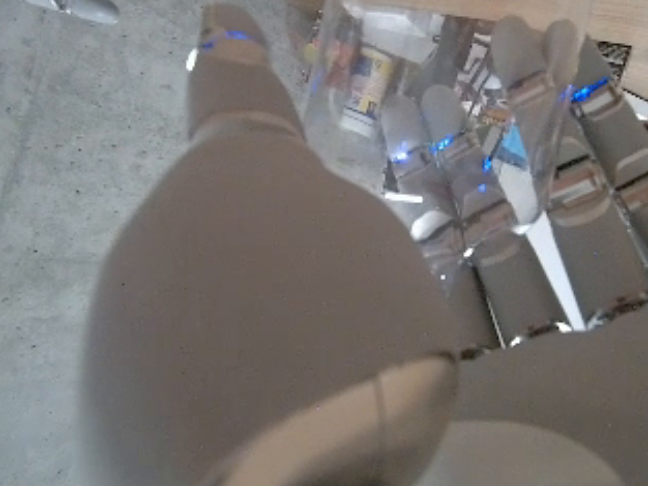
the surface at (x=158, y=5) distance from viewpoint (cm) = 85
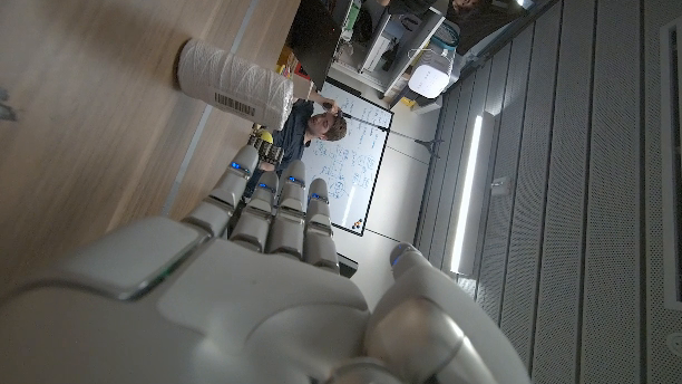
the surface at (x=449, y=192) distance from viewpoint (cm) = 227
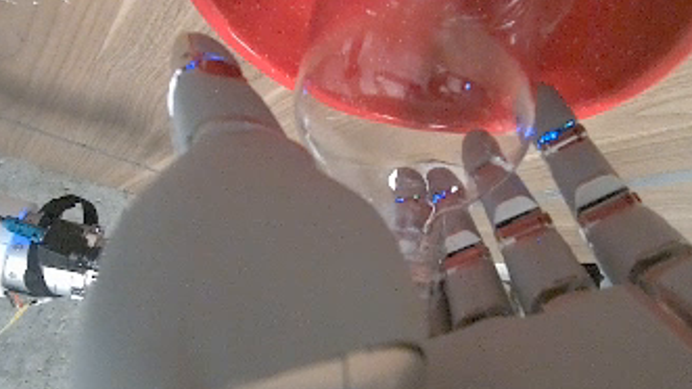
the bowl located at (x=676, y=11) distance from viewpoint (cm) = 13
